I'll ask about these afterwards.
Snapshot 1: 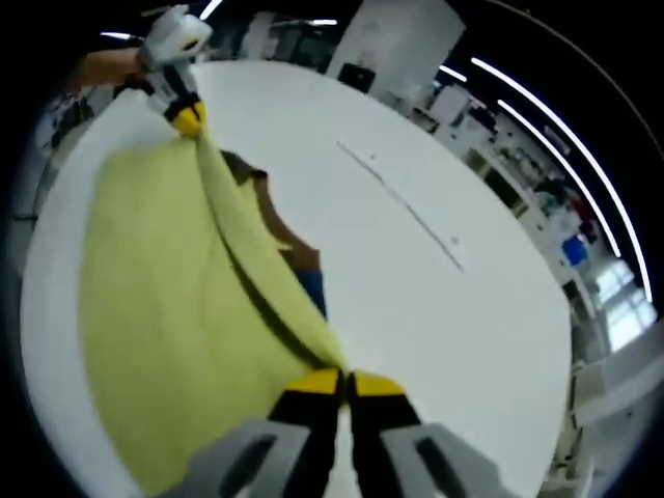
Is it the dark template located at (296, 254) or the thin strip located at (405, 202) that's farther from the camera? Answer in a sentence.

It would be the thin strip.

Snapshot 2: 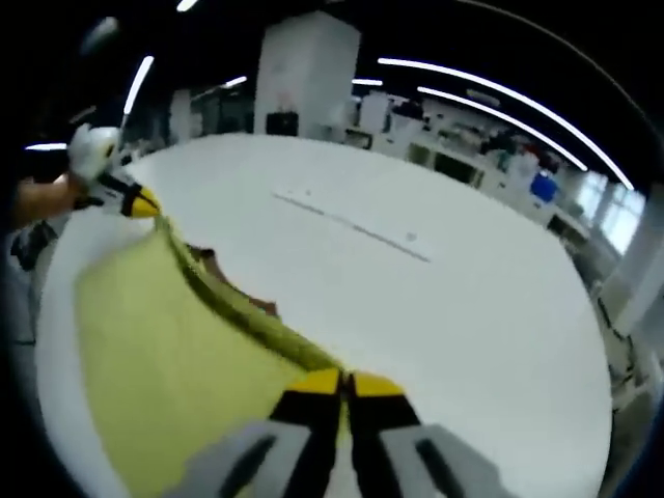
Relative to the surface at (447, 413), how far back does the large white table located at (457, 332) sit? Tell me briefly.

6.2 centimetres farther.

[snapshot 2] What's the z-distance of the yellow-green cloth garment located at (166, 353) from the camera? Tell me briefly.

Approximately 12.5 centimetres.

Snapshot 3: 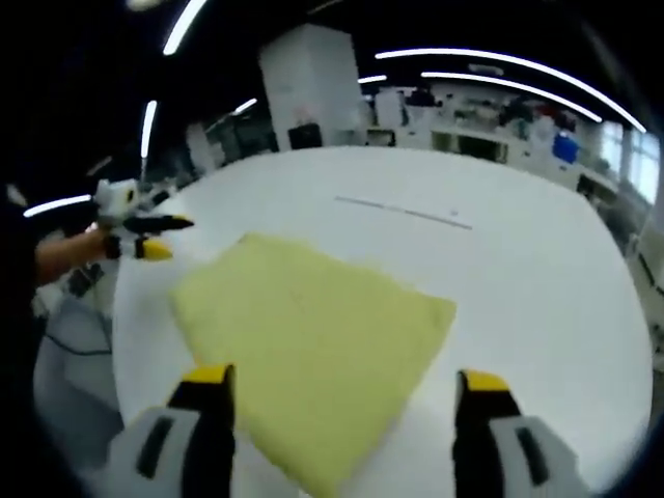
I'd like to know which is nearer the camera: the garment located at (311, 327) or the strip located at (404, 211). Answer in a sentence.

The garment is the nearer one.

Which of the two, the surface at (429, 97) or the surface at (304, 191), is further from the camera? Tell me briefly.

The surface at (429, 97), I'd say.

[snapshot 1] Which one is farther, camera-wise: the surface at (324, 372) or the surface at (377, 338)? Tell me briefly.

The surface at (377, 338), by depth.

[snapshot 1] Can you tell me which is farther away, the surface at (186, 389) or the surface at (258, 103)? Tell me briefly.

The surface at (258, 103), by depth.

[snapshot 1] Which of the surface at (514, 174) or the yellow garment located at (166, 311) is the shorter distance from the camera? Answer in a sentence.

The yellow garment located at (166, 311) is nearer the lens.

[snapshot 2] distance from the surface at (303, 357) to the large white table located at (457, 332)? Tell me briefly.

15.1 centimetres or so.

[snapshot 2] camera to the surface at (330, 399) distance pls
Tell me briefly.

About 8.1 centimetres.

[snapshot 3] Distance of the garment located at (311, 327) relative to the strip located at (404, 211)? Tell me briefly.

About 27.9 centimetres apart.

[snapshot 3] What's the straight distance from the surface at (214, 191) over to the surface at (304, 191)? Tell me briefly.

58.7 centimetres or so.

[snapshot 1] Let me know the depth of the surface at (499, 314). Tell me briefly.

About 24.8 centimetres from the camera.

